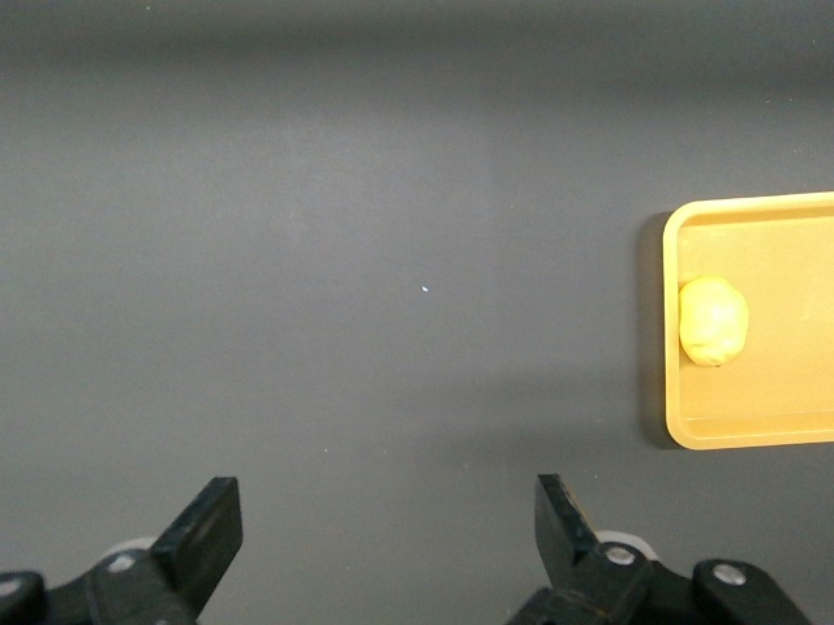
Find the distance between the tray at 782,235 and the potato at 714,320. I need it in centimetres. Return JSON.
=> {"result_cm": 13.7}
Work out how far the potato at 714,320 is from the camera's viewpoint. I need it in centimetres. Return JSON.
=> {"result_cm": 49.9}
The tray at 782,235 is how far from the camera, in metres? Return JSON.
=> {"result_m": 0.536}
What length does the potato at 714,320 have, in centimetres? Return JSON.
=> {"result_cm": 9.0}
